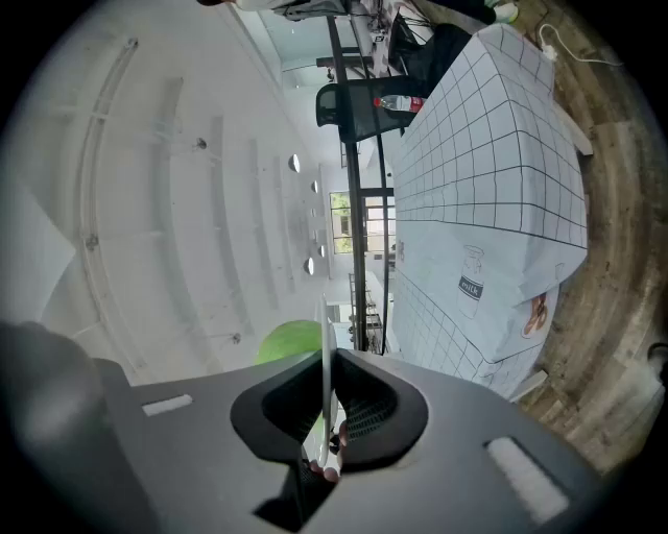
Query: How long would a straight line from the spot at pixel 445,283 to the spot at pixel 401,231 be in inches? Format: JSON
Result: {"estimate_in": 17.3}
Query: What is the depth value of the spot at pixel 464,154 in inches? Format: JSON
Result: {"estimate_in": 10.5}
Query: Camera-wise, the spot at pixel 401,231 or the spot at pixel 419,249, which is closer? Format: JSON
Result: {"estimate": "spot at pixel 419,249"}
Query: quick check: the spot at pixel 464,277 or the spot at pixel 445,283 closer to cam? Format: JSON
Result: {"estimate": "spot at pixel 464,277"}
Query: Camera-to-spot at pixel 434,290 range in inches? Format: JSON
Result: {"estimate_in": 19.7}
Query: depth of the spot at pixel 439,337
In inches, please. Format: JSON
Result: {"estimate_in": 17.9}
